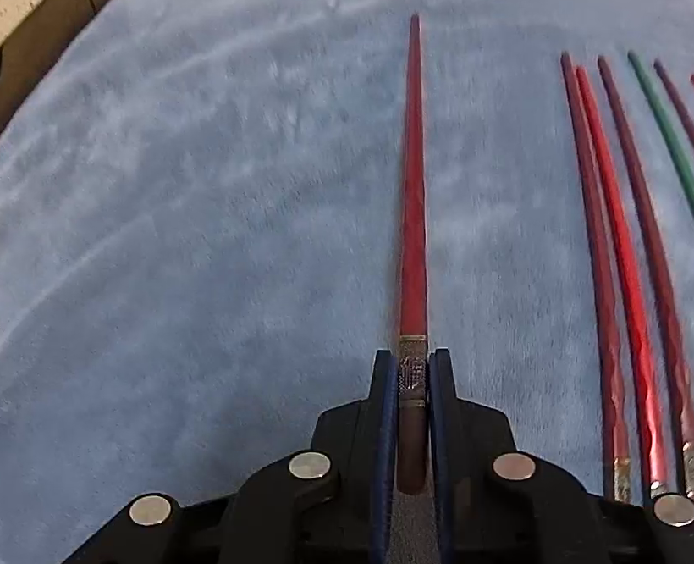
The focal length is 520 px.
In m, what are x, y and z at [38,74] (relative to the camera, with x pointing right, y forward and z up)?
(-0.221, 0.297, 0.136)

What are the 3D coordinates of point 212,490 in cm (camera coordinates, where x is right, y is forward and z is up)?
(-4.6, 15.9, -6.9)

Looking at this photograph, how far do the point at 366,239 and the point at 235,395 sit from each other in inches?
2.94

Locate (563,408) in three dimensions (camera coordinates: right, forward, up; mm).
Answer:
(73, 165, -45)

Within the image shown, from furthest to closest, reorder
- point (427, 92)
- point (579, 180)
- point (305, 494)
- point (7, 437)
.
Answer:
point (427, 92), point (579, 180), point (7, 437), point (305, 494)

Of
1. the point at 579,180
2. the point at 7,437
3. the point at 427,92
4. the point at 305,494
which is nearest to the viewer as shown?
the point at 305,494

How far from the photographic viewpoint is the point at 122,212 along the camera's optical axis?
0.206m

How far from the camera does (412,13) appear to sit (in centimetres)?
25.5

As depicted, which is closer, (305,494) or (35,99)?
(305,494)

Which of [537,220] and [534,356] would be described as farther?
[537,220]

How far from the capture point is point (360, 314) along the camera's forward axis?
18.3 cm

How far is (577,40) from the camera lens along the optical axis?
24.6cm

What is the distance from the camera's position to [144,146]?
0.221m

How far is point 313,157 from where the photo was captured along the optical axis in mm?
214

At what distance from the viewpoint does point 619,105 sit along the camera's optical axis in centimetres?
22.1

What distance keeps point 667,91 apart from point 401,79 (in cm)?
14.7

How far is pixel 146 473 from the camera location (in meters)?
0.161

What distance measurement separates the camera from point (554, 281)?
185mm

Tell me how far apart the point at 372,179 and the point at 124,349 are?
0.386 ft

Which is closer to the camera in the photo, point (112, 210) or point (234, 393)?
point (234, 393)

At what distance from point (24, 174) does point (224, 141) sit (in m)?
0.107

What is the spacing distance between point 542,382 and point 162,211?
160 mm

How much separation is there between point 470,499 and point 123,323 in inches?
5.91
